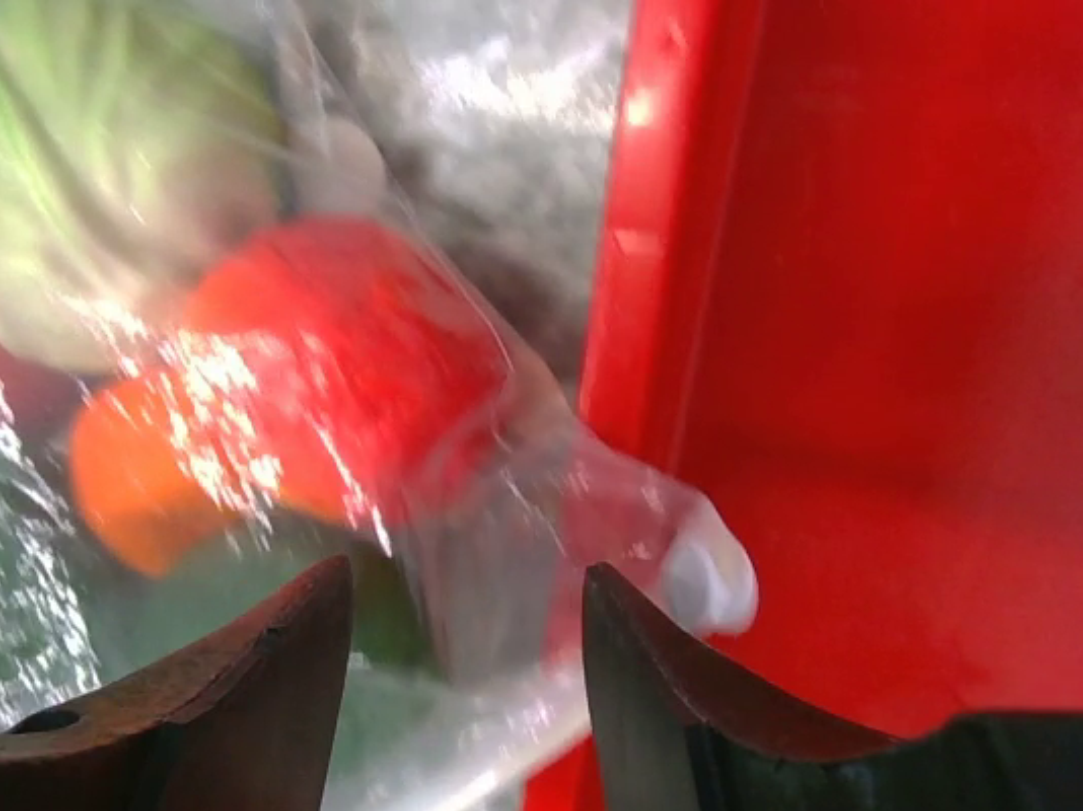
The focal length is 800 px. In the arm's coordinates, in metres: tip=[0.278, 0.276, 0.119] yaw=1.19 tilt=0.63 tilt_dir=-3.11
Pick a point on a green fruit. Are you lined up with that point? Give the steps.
Green fruit: pixel (76, 163)
Where the gripper would land if lowered straight down: (483, 555)
Gap right in the picture ≈ -0.098 m
Gap up in the picture ≈ 0.077 m
Picture right, in the arm's axes = (cos(yaw), sin(yaw)) = (cos(1.19), sin(1.19)) = (0.372, 0.928)
Picture up, in the arm's axes = (-sin(yaw), cos(yaw)) = (-0.928, 0.372)
Move = gap right · picture right + gap up · picture up = -0.098 · (0.372, 0.928) + 0.077 · (-0.928, 0.372) = (-0.108, -0.062) m
New position = tip + move = (0.278, 0.276) + (-0.108, -0.062) = (0.170, 0.214) m
Distance to move = √((-0.108)² + (-0.062)²) = 0.125 m
Lined up (within 0.02 m)? 0.125 ≥ 0.02, so no
